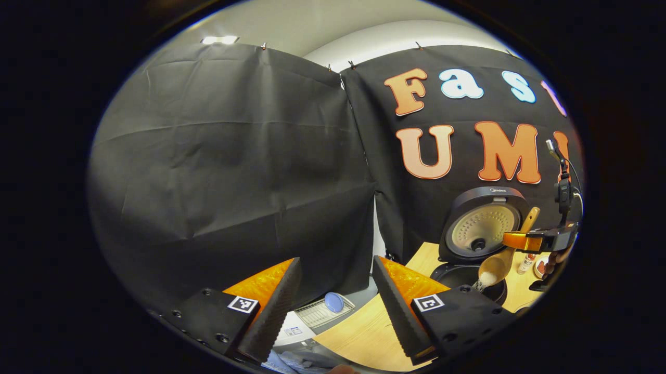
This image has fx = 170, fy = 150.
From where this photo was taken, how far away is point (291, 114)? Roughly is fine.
66 centimetres
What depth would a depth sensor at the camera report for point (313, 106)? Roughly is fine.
80 centimetres
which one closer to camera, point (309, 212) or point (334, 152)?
Point (309, 212)
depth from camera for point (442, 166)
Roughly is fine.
74 centimetres
